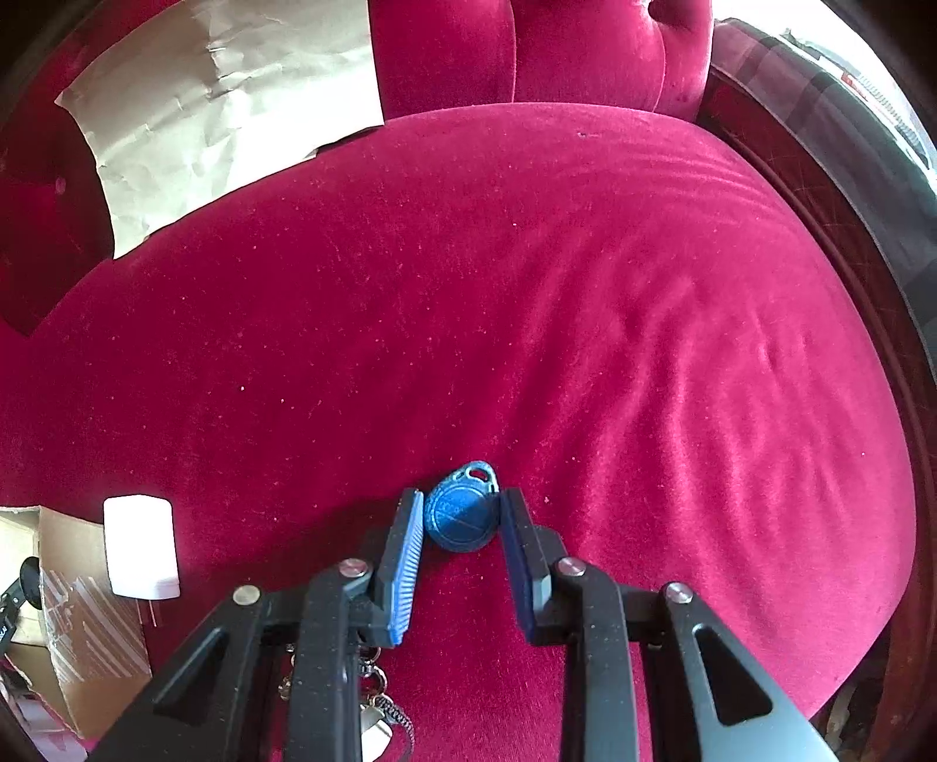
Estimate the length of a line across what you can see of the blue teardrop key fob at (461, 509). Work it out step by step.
Physical span: about 3.1 cm
Opposite edges: (461, 466), (461, 553)
Apparent span = 553 - 466 = 87 px
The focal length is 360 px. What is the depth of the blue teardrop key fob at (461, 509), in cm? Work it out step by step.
Depth = focal length * physical span / apparent span = 360 * 3.1 / 87 = 12.8 cm
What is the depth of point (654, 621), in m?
0.063
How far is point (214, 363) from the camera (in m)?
0.162
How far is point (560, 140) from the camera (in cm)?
21.9
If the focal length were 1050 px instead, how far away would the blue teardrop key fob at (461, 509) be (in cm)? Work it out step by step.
Depth = focal length * physical span / apparent span = 1050 * 3.1 / 87 = 37.4 cm
